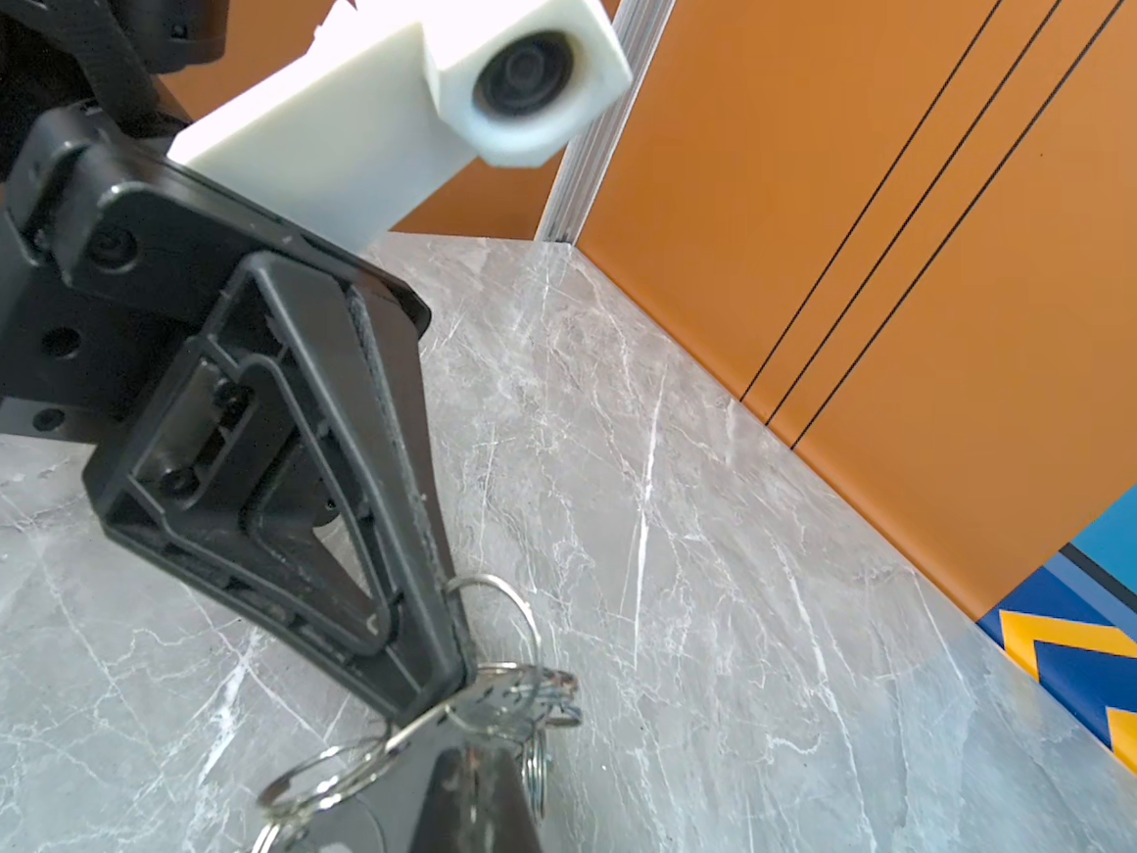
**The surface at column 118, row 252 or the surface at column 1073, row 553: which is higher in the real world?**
the surface at column 118, row 252

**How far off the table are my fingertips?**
approx. 20.4cm

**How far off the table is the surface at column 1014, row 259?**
approx. 21.6cm

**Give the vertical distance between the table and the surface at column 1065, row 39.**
approx. 34.9cm

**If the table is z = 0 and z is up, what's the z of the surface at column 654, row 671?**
approx. 0.0cm

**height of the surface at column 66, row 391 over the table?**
approx. 20.2cm

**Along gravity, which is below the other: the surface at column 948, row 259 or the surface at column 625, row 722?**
the surface at column 625, row 722

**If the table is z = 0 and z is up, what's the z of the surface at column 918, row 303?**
approx. 15.4cm

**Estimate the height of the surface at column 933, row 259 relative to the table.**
approx. 18.8cm

